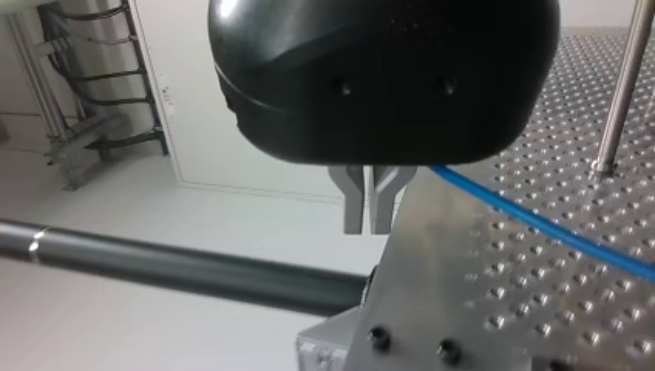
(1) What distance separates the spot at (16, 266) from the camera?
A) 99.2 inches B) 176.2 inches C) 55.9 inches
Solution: C) 55.9 inches
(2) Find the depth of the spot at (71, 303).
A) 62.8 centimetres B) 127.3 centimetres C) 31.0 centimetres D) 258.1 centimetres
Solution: B) 127.3 centimetres
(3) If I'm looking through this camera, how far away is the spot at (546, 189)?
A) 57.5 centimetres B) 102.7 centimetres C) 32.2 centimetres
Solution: C) 32.2 centimetres
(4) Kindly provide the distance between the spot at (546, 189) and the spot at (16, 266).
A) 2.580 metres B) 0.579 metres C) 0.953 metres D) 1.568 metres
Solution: D) 1.568 metres
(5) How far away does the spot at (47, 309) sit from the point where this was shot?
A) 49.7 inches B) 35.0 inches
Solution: A) 49.7 inches
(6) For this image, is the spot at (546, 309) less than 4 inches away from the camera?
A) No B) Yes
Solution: A) No
